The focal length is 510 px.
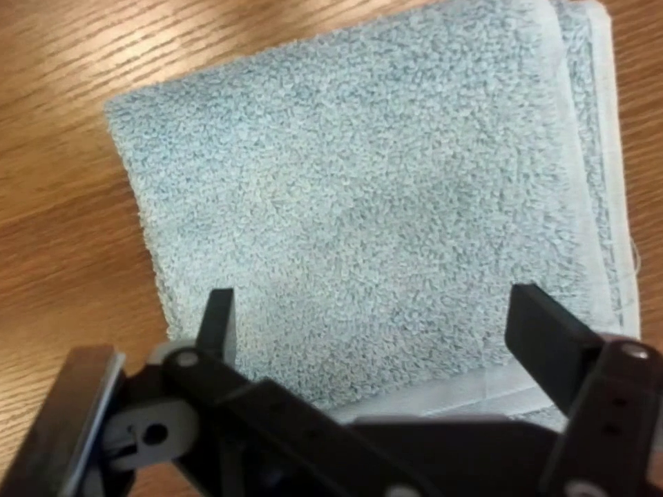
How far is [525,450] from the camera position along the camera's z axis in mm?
90

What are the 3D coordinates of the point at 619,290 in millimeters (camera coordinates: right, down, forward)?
(117, 17, 217)

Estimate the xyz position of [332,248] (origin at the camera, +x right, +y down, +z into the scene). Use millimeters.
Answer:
(0, 0, 211)

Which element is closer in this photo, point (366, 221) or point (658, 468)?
point (366, 221)

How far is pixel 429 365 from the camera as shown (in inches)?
8.66

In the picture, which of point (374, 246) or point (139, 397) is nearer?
point (139, 397)

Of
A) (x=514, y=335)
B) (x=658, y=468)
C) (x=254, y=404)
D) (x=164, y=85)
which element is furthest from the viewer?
(x=658, y=468)

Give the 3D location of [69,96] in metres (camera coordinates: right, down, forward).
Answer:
(-0.109, -0.064, 0.204)

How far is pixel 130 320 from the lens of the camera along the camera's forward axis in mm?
223

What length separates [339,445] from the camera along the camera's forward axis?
0.259 feet

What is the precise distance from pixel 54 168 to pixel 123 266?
0.168ft

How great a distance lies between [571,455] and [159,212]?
172 millimetres

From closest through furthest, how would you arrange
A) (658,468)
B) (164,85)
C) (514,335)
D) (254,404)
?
(254,404)
(514,335)
(164,85)
(658,468)

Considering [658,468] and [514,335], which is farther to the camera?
[658,468]

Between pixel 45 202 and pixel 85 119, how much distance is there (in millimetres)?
41

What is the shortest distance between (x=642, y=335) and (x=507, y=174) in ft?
0.31

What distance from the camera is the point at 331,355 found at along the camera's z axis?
0.22m

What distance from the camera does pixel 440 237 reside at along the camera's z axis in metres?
0.21

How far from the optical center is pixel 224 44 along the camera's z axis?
20.1 centimetres

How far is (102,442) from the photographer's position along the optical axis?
0.09 m

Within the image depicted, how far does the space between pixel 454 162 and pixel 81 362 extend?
0.503ft

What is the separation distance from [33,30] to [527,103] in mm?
198

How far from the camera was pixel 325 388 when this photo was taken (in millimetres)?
221
